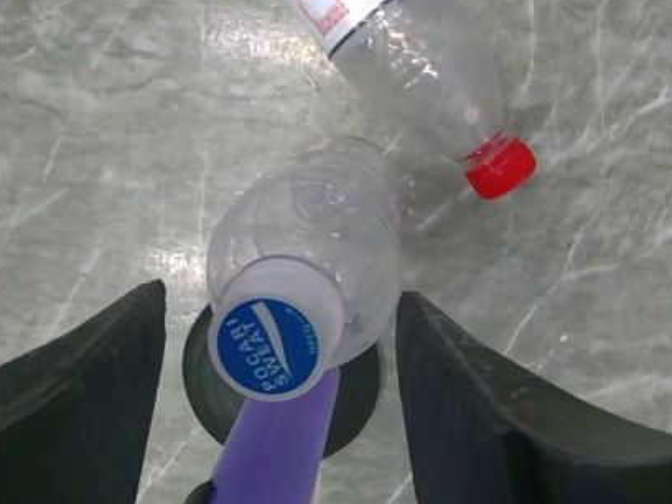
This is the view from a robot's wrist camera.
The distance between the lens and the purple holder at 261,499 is 0.18 meters.
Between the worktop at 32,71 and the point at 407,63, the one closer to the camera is the point at 407,63.
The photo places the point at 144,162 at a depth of 0.36 meters.
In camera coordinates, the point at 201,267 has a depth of 0.37 meters.
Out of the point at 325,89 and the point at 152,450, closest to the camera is the point at 325,89.
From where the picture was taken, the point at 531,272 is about 0.36 meters away.
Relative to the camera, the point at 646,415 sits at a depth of 0.38 meters.
